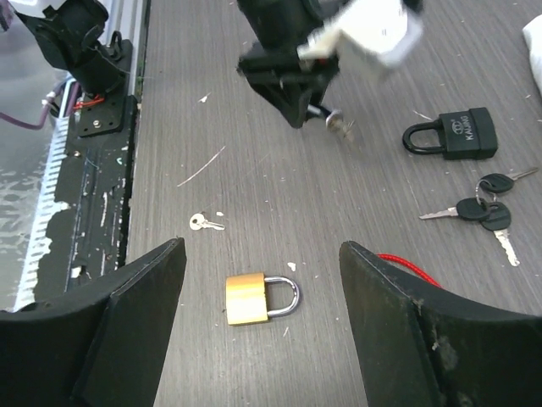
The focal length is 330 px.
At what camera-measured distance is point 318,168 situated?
0.39 m

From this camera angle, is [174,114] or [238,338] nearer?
[238,338]

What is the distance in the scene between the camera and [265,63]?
279mm

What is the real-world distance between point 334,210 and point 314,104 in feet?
0.39

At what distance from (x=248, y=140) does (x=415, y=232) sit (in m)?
0.23

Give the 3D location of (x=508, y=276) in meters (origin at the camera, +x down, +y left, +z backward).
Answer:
(0.064, -0.223, -0.303)

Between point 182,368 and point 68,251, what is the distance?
0.21 m

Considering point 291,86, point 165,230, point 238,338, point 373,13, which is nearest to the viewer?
point 373,13

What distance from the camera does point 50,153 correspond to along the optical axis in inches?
19.02

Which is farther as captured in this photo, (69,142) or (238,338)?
(69,142)

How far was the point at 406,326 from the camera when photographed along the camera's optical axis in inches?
3.15

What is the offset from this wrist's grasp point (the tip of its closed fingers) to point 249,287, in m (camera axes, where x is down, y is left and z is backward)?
(0.060, 0.014, -0.176)

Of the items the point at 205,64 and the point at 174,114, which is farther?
the point at 205,64

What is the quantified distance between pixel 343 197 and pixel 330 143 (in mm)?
76

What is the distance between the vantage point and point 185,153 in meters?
0.44

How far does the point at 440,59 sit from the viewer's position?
0.43m

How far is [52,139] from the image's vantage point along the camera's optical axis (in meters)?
0.49

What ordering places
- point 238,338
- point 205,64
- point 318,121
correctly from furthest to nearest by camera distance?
point 205,64 > point 318,121 > point 238,338

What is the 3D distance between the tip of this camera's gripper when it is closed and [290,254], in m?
0.21

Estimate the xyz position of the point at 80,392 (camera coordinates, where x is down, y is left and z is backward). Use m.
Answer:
(0.040, 0.040, -0.071)

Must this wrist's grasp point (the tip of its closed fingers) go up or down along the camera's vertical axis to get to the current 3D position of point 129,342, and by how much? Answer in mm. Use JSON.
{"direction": "down", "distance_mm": 19}

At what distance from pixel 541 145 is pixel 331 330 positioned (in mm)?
299

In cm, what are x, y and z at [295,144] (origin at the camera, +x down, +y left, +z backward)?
(-7.8, -3.7, -41.3)

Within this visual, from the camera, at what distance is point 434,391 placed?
7.0cm

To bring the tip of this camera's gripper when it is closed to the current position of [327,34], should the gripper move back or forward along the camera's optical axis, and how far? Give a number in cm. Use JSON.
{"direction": "forward", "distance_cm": 8.6}

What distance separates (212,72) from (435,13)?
1.088 ft

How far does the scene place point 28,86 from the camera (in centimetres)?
56.9
